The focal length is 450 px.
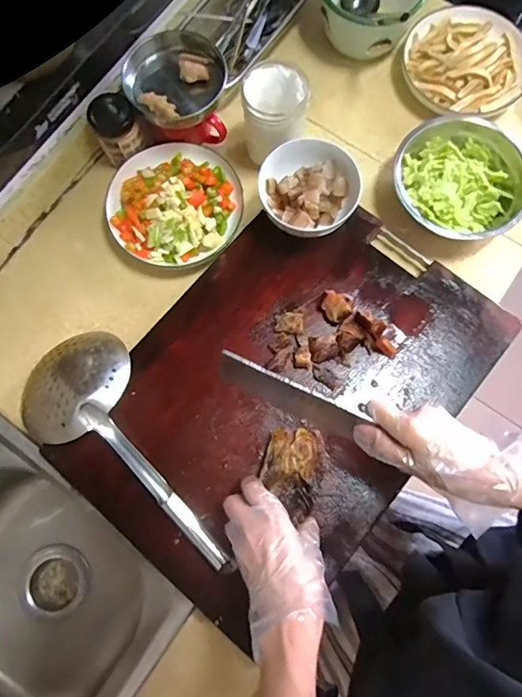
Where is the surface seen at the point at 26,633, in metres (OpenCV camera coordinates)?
(-0.337, 0.409, 0.653)

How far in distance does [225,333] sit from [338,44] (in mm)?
447

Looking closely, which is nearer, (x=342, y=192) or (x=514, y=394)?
(x=342, y=192)

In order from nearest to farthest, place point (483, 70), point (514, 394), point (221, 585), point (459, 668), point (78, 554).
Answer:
1. point (459, 668)
2. point (221, 585)
3. point (483, 70)
4. point (78, 554)
5. point (514, 394)

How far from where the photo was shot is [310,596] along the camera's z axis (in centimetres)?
37.6

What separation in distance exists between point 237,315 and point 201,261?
0.319 ft

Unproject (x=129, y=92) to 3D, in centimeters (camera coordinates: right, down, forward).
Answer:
(-16.6, -32.3, 57.3)

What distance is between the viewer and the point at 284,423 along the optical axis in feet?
1.761

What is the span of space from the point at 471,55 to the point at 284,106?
11.04 inches

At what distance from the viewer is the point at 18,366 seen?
57.9 centimetres

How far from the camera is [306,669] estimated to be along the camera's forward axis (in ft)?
1.136

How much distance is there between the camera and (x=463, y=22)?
0.654 m

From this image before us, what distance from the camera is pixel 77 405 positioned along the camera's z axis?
1.658 ft

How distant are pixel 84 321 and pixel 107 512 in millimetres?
245

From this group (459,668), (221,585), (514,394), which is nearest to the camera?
(459,668)

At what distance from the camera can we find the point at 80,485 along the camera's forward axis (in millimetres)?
515

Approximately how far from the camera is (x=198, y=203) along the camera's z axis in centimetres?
59.1

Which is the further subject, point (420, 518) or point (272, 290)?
point (420, 518)

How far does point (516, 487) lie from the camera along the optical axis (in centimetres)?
36.3

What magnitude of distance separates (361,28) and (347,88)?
74 mm

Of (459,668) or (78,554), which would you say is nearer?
(459,668)

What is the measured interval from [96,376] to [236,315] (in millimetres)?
180

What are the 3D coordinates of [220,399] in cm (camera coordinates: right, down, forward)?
(-4.9, 6.1, 54.4)
